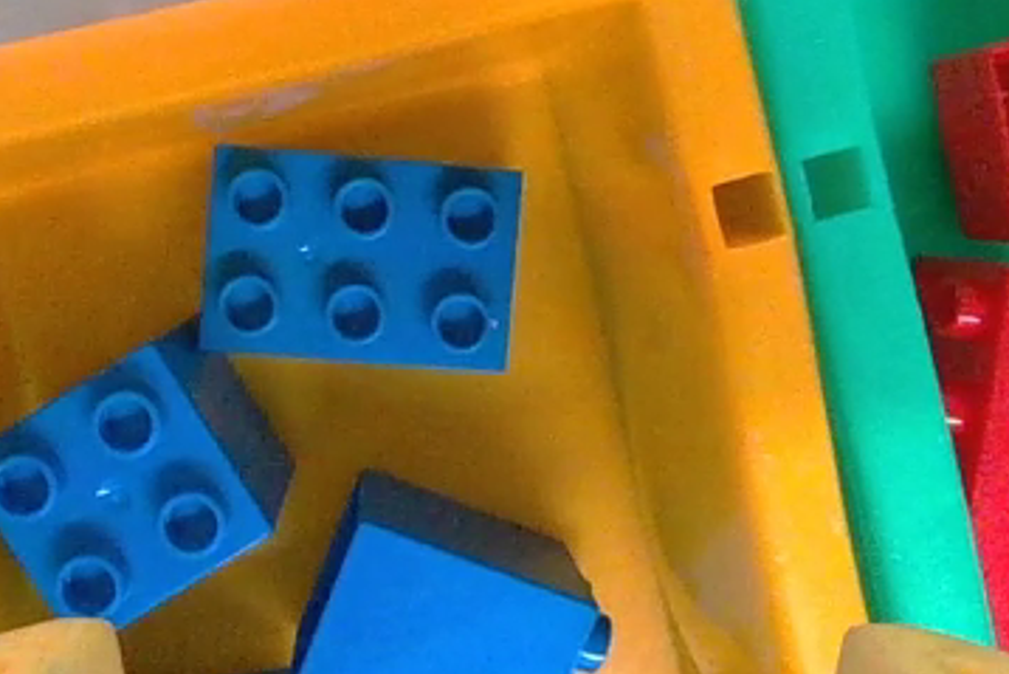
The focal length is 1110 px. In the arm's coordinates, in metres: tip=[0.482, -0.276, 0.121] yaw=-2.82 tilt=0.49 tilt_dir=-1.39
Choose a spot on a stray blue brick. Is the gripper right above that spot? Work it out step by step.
Stray blue brick: pixel (147, 475)
Spot straight below the gripper: (438, 416)
Offset right in the image ≈ -0.040 m
Offset up in the image ≈ -0.001 m
Image right, in the arm's axes = (cos(yaw), sin(yaw)) = (cos(-2.82), sin(-2.82)) = (-0.949, -0.316)
Image up, in the arm's axes = (-sin(yaw), cos(yaw)) = (0.316, -0.949)
Move = offset right · image right + offset up · image up = -0.040 · (-0.949, -0.316) + (-0.001) · (0.316, -0.949) = (0.038, 0.014) m
Goal = tip + move = (0.482, -0.276) + (0.038, 0.014) = (0.520, -0.262) m
Distance to move = √(0.038² + 0.014²) = 0.040 m
Lined up (within 0.02 m)? 0.040 ≥ 0.02, so no
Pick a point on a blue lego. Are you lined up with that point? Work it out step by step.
Blue lego: pixel (449, 621)
Spot straight below the gripper: (438, 416)
Offset right in the image ≈ 0.001 m
Offset up in the image ≈ -0.025 m
Image right, in the arm's axes = (cos(yaw), sin(yaw)) = (cos(-2.82), sin(-2.82)) = (-0.949, -0.316)
Image up, in the arm's axes = (-sin(yaw), cos(yaw)) = (0.316, -0.949)
Move = offset right · image right + offset up · image up = 0.001 · (-0.949, -0.316) + (-0.025) · (0.316, -0.949) = (-0.009, 0.023) m
Goal = tip + move = (0.482, -0.276) + (-0.009, 0.023) = (0.473, -0.253) m
Distance to move = √((-0.009)² + 0.023²) = 0.025 m
Lined up (within 0.02 m)? 0.025 ≥ 0.02, so no
